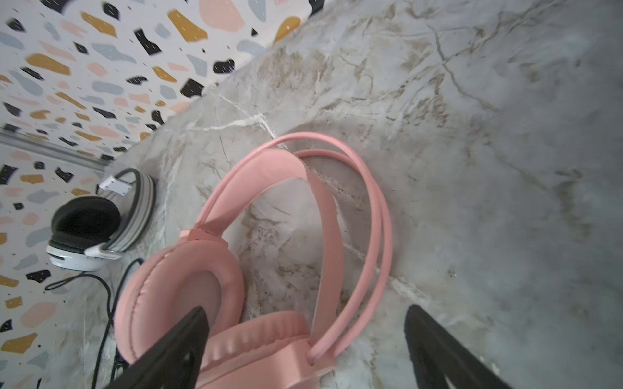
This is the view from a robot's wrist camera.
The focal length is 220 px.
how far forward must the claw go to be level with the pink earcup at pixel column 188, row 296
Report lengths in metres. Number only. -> 0.066
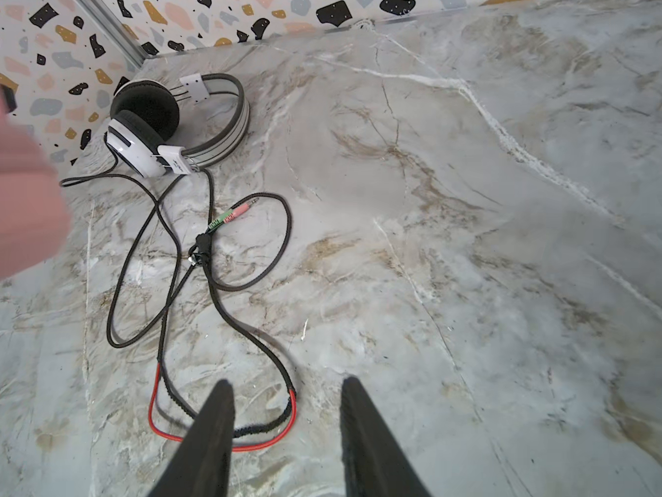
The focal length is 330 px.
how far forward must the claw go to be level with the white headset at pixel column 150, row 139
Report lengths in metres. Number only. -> 0.385
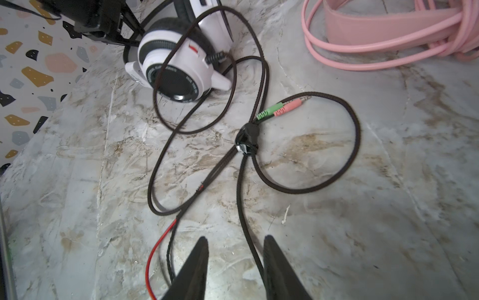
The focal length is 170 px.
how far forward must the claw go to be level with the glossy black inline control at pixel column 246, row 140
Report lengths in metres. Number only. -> 0.117
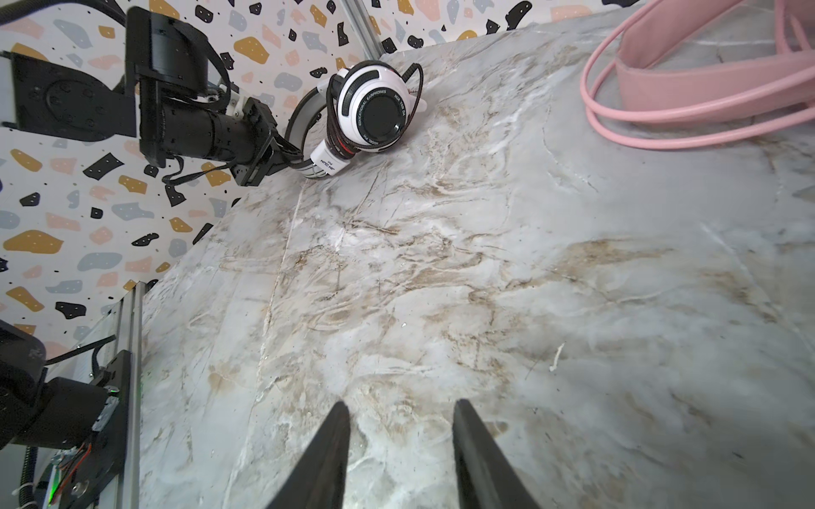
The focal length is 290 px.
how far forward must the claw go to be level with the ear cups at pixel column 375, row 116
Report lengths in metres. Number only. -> 0.321
